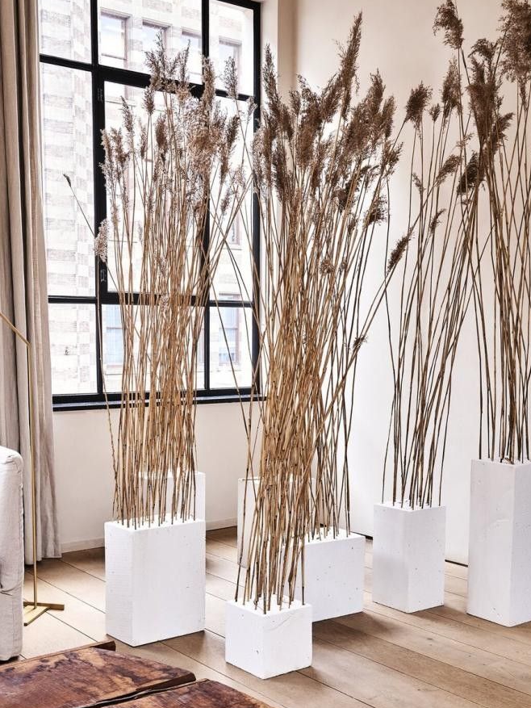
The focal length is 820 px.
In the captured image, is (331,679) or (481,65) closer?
(331,679)

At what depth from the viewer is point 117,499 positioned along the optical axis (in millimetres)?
2834

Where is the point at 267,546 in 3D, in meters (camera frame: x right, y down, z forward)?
(0.01, 0.56, 2.36)

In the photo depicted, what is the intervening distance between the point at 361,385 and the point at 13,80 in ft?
6.95

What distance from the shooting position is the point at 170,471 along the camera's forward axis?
9.63 feet

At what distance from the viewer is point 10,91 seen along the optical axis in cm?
342

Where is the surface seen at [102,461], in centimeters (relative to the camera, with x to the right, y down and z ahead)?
(-77, 51, 386)

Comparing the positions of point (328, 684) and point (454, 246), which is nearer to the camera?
point (328, 684)

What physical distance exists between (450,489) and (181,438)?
1496 millimetres

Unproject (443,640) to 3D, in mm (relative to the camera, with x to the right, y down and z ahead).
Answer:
(587, 945, 2697)

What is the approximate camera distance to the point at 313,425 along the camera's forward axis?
8.07ft

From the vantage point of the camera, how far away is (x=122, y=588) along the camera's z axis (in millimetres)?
2600

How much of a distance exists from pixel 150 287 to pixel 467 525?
1.81 metres

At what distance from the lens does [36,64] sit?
3500mm

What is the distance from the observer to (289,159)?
4291 mm

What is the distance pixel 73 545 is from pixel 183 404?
1385 mm

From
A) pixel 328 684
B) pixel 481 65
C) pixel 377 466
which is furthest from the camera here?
pixel 377 466

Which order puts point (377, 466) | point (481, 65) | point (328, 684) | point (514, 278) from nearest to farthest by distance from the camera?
1. point (328, 684)
2. point (481, 65)
3. point (514, 278)
4. point (377, 466)

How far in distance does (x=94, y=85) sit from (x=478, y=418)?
2.37 meters

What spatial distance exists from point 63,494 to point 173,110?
6.18 feet

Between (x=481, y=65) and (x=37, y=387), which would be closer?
(x=481, y=65)

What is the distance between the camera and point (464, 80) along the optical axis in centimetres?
351

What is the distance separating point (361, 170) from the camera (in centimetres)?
236
